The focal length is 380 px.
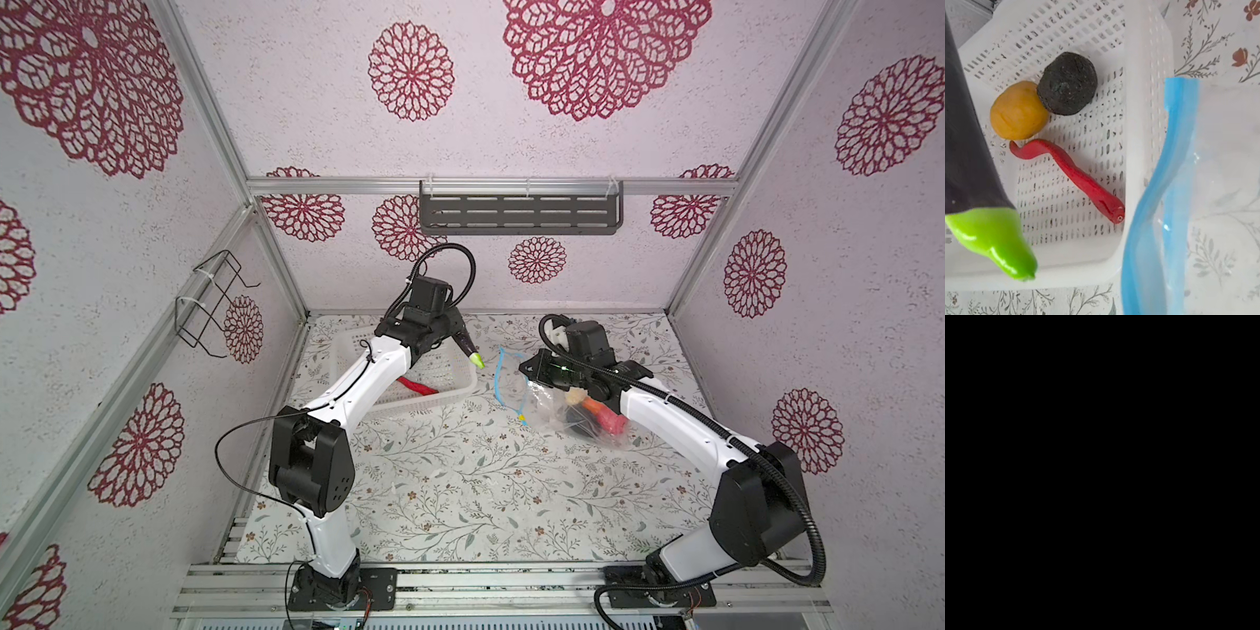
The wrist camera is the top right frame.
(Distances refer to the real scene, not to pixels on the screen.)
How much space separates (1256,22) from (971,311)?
50.6cm

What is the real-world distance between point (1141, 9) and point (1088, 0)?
115mm

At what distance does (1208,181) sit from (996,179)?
203 millimetres

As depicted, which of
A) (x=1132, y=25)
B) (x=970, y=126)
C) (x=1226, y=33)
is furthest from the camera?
(x=1226, y=33)

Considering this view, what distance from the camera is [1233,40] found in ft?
1.075

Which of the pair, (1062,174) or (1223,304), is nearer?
(1223,304)

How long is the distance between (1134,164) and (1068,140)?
0.232 meters

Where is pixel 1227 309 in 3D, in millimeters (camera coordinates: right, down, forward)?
(98, 111, 279)

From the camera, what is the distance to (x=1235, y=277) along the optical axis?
0.280 meters

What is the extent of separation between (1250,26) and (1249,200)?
14.1 centimetres

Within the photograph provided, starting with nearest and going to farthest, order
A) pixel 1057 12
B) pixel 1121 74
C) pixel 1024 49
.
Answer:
pixel 1057 12 → pixel 1121 74 → pixel 1024 49

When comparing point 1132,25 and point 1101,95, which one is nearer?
point 1132,25

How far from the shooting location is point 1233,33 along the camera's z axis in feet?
1.081

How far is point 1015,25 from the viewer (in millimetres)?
421

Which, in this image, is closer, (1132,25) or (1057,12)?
(1132,25)

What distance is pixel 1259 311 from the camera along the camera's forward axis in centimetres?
26.1

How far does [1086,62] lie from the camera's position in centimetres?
41.1

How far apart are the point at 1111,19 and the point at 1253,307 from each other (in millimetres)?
278

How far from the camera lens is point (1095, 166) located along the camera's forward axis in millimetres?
423

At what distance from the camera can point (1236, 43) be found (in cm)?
32.5

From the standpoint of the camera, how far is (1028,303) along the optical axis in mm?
465

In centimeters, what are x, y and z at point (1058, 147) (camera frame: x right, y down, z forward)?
(-4.8, -1.0, 45.3)

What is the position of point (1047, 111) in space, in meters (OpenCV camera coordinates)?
(-0.063, -0.050, 0.473)
